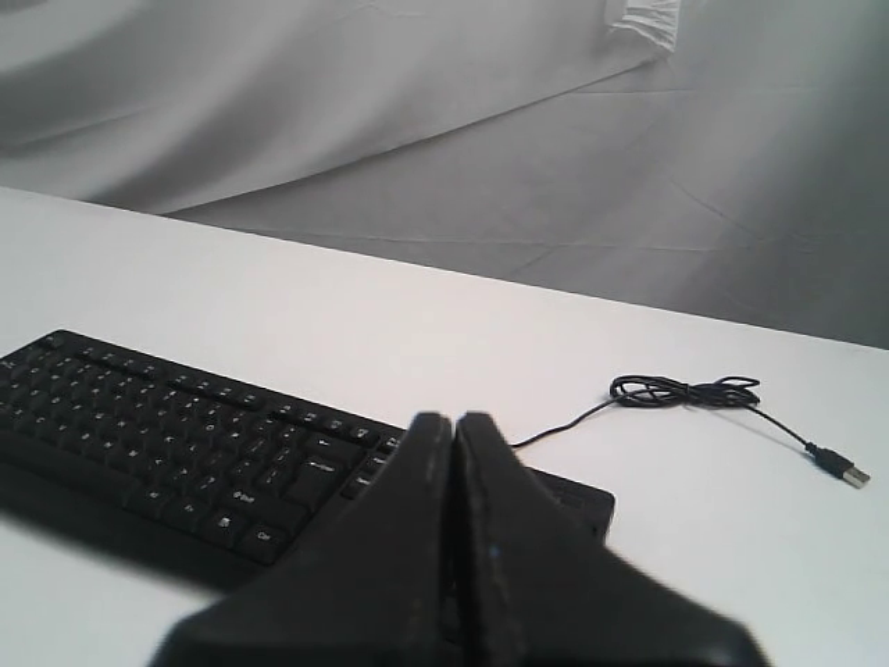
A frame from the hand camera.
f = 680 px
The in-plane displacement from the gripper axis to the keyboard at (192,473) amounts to 0.142 m to the left and 0.154 m down.
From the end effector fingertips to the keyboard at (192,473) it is 0.316 m.
